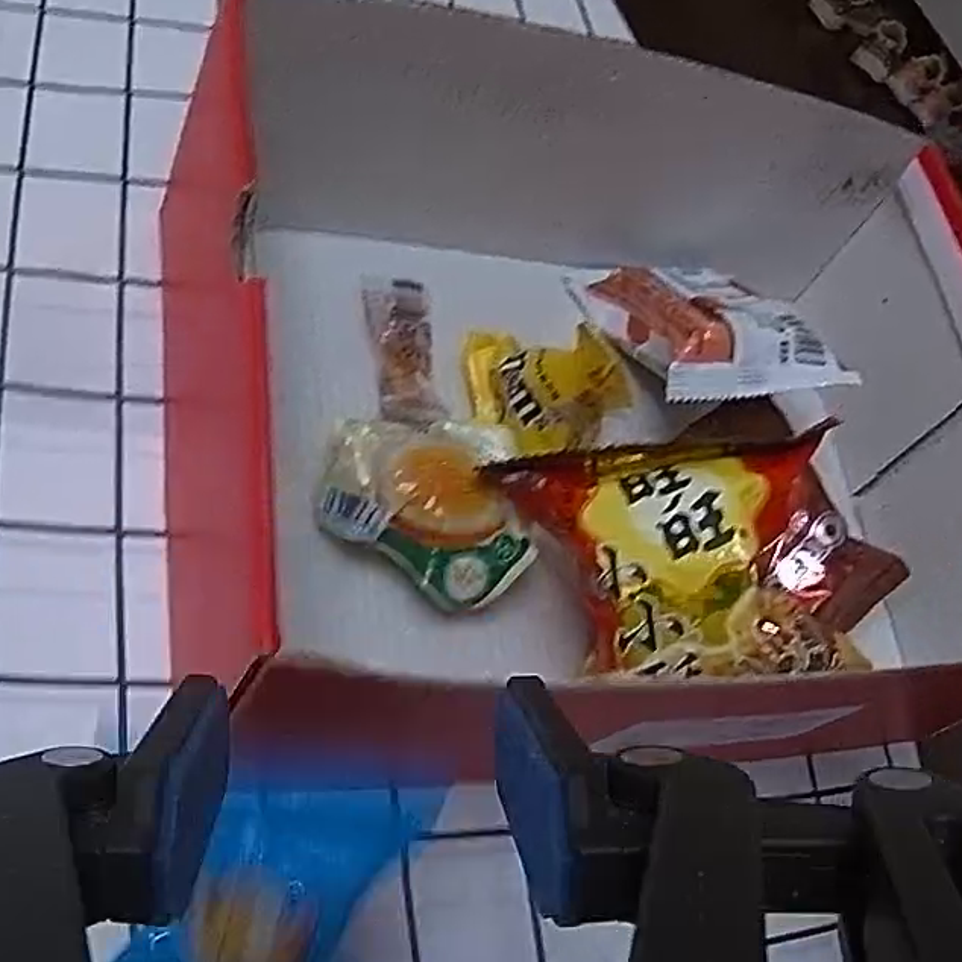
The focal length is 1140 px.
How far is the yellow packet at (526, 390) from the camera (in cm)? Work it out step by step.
Physical span ≈ 5.6 cm
Edge pixels: (470, 394), (627, 385)
Span in pixels = √((627 - 470)² + (394 - 385)²) = 157 px
Distance = focal length × physical span / span in pixels = 1140 × 5.6 / 157 = 40.7 cm
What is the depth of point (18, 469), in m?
0.339
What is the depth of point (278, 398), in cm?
37.8
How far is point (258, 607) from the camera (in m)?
0.226
